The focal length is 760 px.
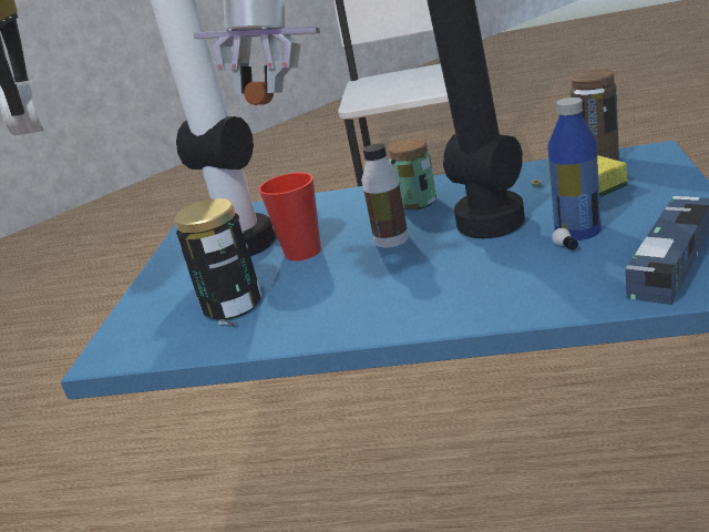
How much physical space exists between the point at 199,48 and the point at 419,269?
41.7 cm

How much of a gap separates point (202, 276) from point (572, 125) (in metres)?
0.49

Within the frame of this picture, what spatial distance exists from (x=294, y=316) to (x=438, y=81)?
1.72 m

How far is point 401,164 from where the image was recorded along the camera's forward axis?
1.13m

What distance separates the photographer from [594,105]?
3.653 ft

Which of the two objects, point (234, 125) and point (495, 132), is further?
point (234, 125)

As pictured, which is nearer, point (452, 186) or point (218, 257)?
point (218, 257)

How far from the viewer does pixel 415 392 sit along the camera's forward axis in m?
1.79

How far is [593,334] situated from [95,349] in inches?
23.90

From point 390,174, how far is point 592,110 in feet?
1.09

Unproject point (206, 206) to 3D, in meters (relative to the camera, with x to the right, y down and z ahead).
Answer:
(-0.185, -0.074, 0.947)

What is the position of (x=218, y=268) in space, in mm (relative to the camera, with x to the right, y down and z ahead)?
(-167, 3, 930)

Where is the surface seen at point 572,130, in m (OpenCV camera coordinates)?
(0.264, -0.165, 0.919)

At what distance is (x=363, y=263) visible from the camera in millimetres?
1036

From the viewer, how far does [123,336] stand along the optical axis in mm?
983

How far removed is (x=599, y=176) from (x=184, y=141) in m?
0.59

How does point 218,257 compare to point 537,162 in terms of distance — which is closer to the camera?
point 218,257

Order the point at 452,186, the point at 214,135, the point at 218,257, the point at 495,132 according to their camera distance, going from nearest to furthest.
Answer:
the point at 218,257, the point at 495,132, the point at 214,135, the point at 452,186

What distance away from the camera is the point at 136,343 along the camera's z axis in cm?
96.1

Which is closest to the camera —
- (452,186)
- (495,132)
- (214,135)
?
(495,132)

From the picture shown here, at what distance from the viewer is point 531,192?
1.14 m

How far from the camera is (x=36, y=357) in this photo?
91.03 inches

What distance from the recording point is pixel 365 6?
2.61 metres
